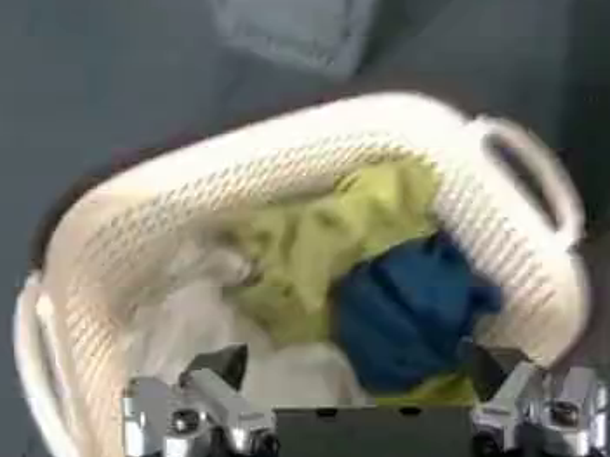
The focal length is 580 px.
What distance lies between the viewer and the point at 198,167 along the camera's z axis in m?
0.49

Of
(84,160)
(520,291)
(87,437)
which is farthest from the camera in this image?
(84,160)

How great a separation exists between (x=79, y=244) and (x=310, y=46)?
448 millimetres

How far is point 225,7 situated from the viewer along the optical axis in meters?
0.78

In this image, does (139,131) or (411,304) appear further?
(139,131)

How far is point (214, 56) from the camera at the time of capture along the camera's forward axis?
85.7 cm

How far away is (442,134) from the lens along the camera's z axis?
0.51m

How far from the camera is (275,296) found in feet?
1.69

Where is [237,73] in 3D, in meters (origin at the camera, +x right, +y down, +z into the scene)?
(-0.097, -0.224, 0.836)

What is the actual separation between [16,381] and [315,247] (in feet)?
1.07

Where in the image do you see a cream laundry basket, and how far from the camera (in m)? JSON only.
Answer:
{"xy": [119, 247], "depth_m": 0.499}

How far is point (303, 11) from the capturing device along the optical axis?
28.16 inches

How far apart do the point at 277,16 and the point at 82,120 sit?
29.1 cm

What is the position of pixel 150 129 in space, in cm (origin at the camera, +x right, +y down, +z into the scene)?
(-20.3, -13.1, 76.8)

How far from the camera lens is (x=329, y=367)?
19.92 inches

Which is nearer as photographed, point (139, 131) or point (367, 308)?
point (367, 308)

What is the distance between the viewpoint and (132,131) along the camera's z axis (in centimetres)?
76.4

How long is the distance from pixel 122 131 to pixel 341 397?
0.47 metres
